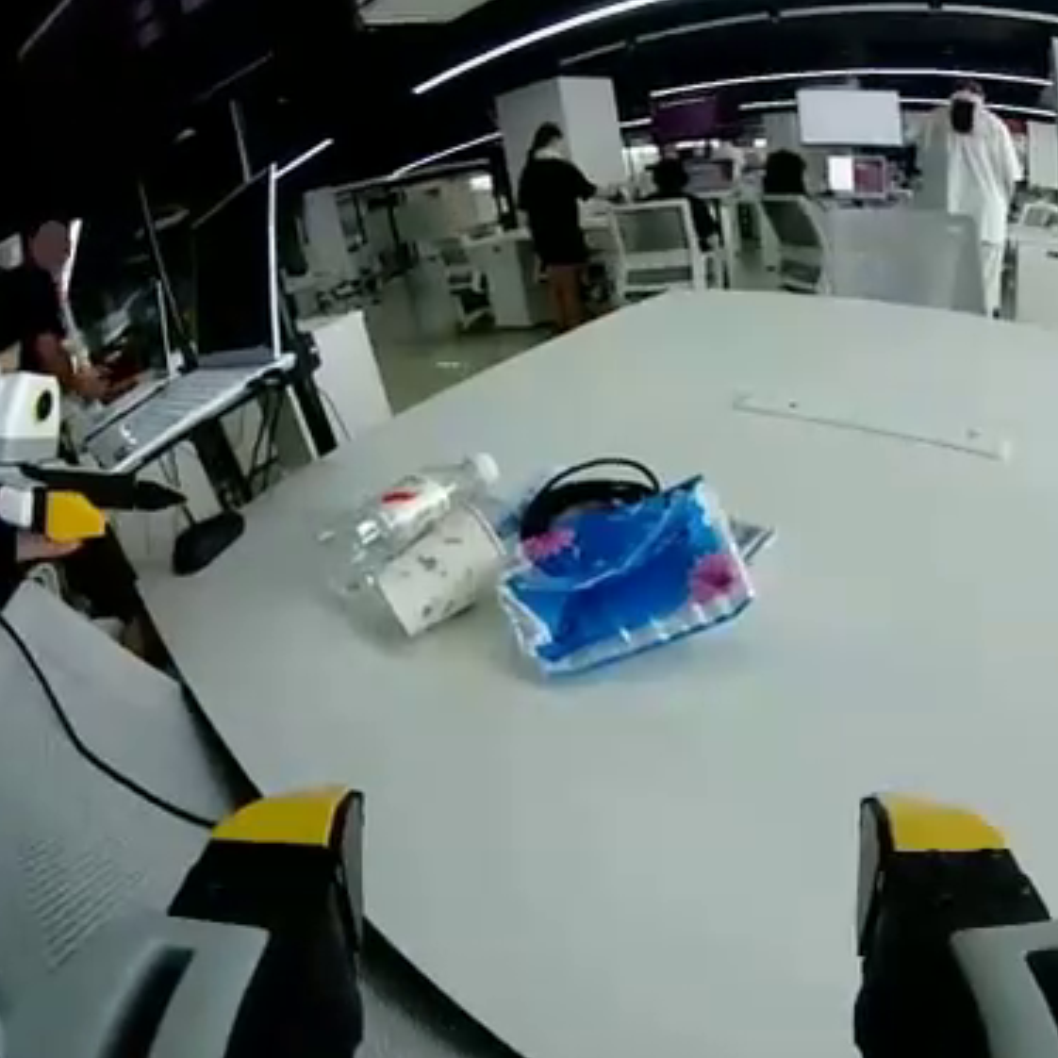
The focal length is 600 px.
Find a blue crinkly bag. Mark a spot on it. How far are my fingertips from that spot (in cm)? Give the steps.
Where the fingertips would meet: at (650, 786), depth ≈ 12.8 cm
Blue crinkly bag: at (620, 581), depth ≈ 34.5 cm
Forward = object depth − fingertip depth = 34.5 − 12.8 = 21.7 cm
Right of the fingertips ≈ 0.0 cm
Down from the fingertips ≈ -3.3 cm
Straight-line distance = √(forward² + right² + down²) = √(21.7² + 0.0² + (-3.3)²) = 21.9 cm
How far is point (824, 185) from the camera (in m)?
2.846
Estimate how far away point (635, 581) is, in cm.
34.4
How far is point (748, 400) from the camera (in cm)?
65.1
